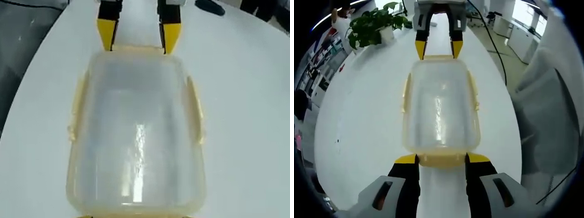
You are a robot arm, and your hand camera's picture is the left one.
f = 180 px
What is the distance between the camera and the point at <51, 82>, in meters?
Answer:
About 0.258 m.
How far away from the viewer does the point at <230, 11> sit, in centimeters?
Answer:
About 54.0 cm.
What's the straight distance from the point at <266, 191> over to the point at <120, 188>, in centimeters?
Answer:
About 23.1 cm.
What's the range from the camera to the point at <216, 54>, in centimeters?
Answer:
About 35.3 cm.
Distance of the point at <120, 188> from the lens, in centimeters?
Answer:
About 16.6 cm.
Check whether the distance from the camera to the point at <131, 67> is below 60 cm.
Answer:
Yes.
